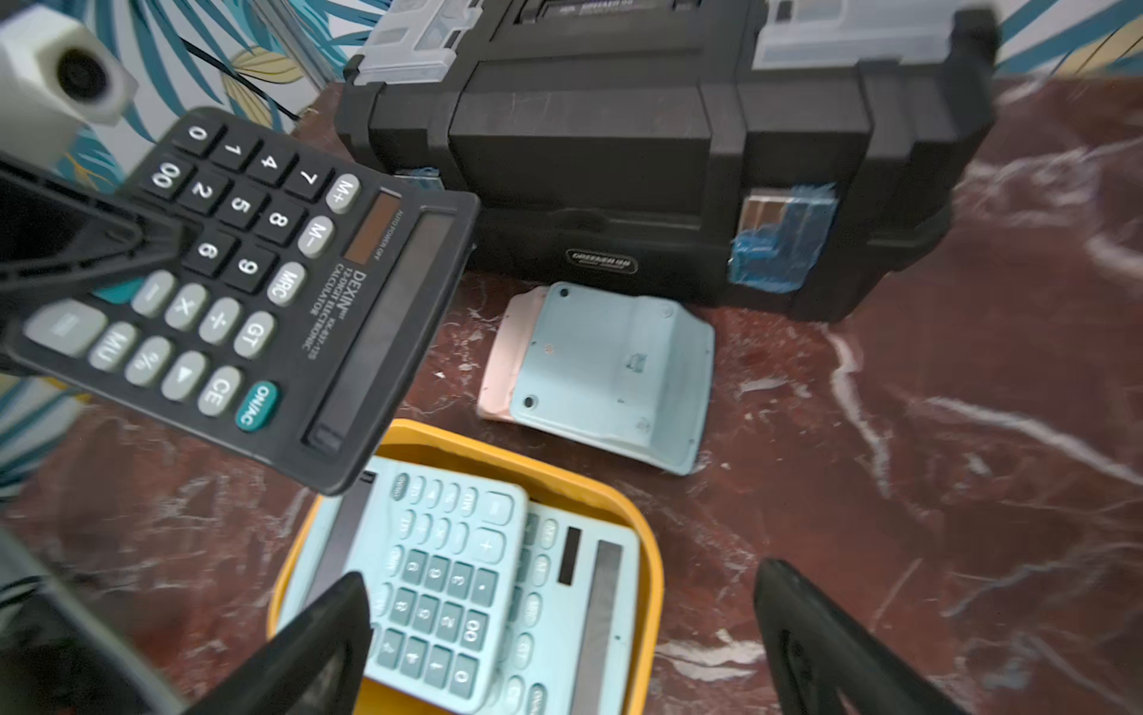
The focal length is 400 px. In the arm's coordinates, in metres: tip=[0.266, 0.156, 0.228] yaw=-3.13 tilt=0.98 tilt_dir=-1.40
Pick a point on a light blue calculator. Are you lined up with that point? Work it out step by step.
Light blue calculator: pixel (514, 624)
Spot straight below the gripper: (631, 585)
Offset right in the picture ≈ -0.077 m
Offset up in the picture ≈ -0.021 m
Picture right, in the arm's axes = (cos(yaw), sin(yaw)) = (cos(-3.13), sin(-3.13)) = (-1.000, -0.012)
Picture up, in the arm's axes = (-sin(yaw), cos(yaw)) = (0.012, -1.000)
Move = offset right · picture right + offset up · picture up = -0.077 · (-1.000, -0.012) + (-0.021) · (0.012, -1.000) = (0.077, 0.022) m
Target = tip + move = (0.266, 0.156) + (0.077, 0.022) = (0.343, 0.178) m
Length of the move = √(0.077² + 0.022²) = 0.080 m
Lined up (within 0.02 m)? 0.080 ≥ 0.02, so no
